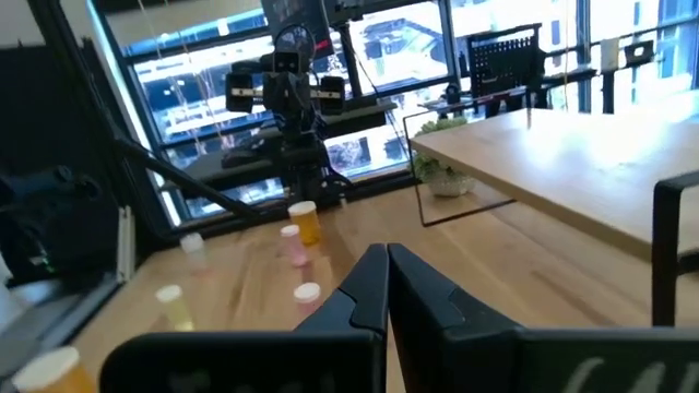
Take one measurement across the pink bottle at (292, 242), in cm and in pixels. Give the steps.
Real size ≈ 6.7 cm
Opposite edges: (288, 226), (300, 266)
Size in the image = √((300 - 288)² + (266 - 226)²) = 42 px
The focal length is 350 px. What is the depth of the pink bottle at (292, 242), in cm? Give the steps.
Depth = focal length × real size / size in the image = 350 × 6.7 / 42 = 55.8 cm
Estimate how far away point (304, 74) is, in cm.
57.4
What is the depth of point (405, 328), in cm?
7.9
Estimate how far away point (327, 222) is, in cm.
69.0
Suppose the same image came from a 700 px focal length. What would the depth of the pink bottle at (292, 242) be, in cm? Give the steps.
Depth = focal length × real size / size in the image = 700 × 6.7 / 42 = 111.7 cm
